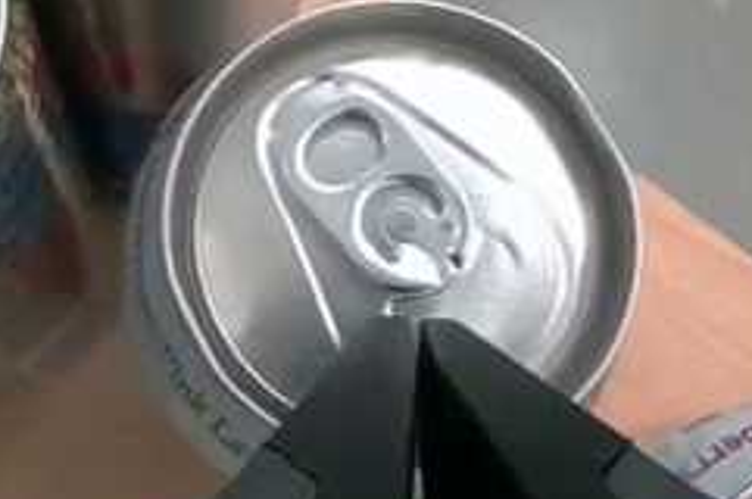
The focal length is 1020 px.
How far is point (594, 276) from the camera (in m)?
0.119
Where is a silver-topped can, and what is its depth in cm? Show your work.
Pixel: (385, 176)
Edge pixels: (128, 268), (624, 171)
Apparent size = sqrt((624 - 128)**2 + (268 - 171)**2) = 505 px
Actual size ~ 6.1 cm
Depth = focal length * actual size / apparent size = 1020 * 6.1 / 505 = 12.3 cm
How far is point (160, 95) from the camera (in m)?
0.166
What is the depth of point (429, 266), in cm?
11.2
